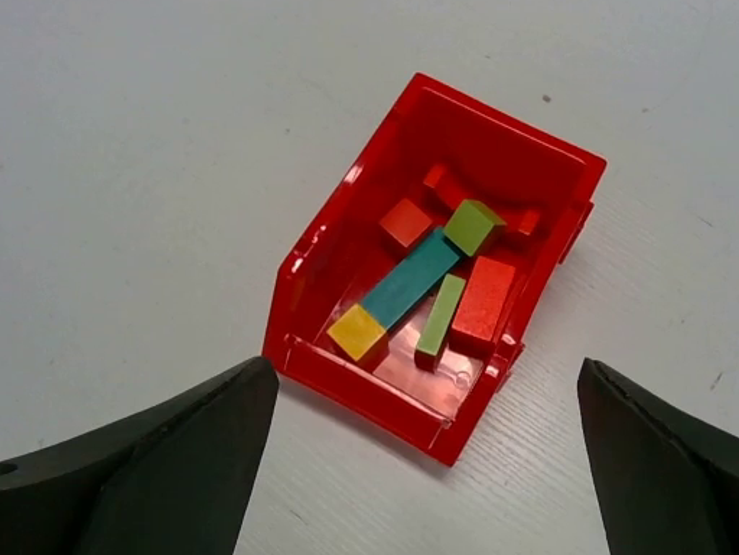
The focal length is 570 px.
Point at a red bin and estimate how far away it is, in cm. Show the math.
Position in the image: (375, 386)
Edges: (347, 406), (508, 116)
Span in pixels = √((508 − 347)² + (406 − 116)²) = 332 px
True span ≈ 18.1 cm
Depth = focal length × true span ÷ span in pixels = 570 × 18.1 ÷ 332 = 31.1 cm
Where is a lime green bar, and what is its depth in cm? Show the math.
Position in the image: (440, 317)
Edges: (421, 368), (457, 278)
Span in pixels = √((457 − 421)² + (368 − 278)²) = 97 px
True span ≈ 5.7 cm
Depth = focal length × true span ÷ span in pixels = 570 × 5.7 ÷ 97 = 33.5 cm
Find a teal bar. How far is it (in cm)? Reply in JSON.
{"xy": [412, 279], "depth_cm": 34.1}
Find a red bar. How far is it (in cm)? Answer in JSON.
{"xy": [484, 305], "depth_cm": 32.8}
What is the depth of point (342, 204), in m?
0.29
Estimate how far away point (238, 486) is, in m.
0.13
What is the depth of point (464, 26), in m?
0.43
